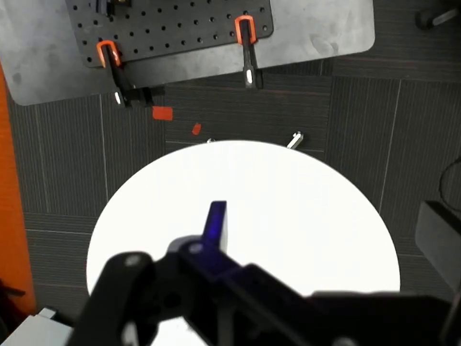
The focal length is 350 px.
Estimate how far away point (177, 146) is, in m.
1.376
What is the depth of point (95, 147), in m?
1.384
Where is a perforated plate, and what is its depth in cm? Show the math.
Position in the image: (157, 28)
Edge pixels: (75, 33), (271, 33)
Size in the image = 271 − 75 = 196 px
Actual size ≈ 32.3 cm
Distance from the camera = focal length × actual size / size in the image = 350 × 32.3 / 196 = 57.7 cm
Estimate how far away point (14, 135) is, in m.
1.377
